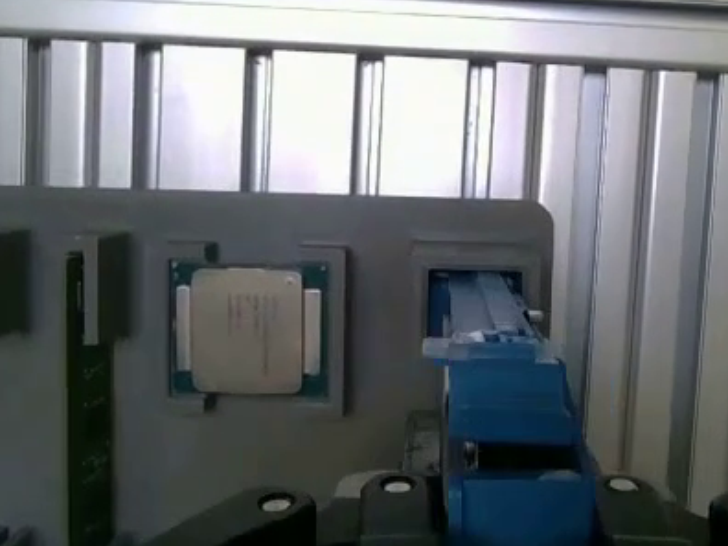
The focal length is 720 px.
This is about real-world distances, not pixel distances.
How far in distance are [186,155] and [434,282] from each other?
0.329ft

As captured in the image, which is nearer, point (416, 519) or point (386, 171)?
point (416, 519)

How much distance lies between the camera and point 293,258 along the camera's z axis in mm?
251

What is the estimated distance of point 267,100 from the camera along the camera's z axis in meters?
0.259

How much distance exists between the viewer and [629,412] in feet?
0.848

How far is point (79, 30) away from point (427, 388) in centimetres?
17.8

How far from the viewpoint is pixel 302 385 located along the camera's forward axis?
0.252m

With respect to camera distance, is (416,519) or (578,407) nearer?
(416,519)

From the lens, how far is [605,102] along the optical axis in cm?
24.5

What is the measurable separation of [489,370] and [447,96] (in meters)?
0.148

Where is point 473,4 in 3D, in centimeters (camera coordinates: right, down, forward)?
(3.9, -9.5, 24.6)

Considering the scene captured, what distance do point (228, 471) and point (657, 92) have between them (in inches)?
8.03

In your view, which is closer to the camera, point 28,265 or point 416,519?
point 416,519

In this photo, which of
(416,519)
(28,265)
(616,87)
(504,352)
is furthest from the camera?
(28,265)

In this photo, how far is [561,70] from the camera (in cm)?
24.5

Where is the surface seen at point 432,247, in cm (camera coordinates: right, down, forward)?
(2.3, -0.9, 24.1)

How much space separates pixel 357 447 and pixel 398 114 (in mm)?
119

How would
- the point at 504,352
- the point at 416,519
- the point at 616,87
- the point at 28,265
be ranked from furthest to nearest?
the point at 28,265 → the point at 616,87 → the point at 504,352 → the point at 416,519

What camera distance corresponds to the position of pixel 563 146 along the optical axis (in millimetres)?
248

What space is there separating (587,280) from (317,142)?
4.28 inches

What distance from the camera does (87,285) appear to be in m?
0.241

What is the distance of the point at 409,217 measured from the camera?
25.0 cm

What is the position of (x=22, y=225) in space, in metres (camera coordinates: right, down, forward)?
(-0.118, -0.017, 0.263)
